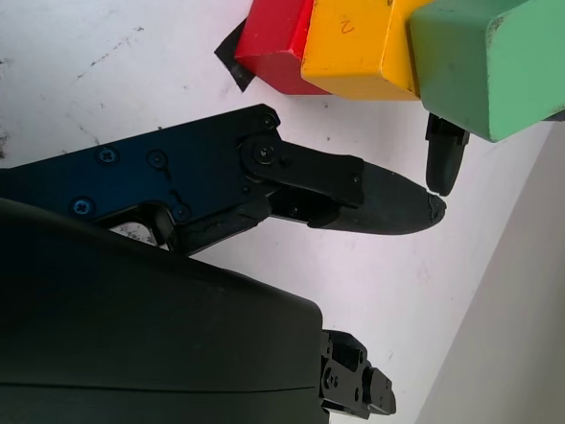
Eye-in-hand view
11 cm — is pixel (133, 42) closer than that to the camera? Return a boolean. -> False
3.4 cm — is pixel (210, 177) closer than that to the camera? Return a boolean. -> False
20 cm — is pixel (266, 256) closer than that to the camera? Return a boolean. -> False
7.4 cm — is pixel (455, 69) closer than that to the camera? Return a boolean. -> False
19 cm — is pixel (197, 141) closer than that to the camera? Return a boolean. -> True
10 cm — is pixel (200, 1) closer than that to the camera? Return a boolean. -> False
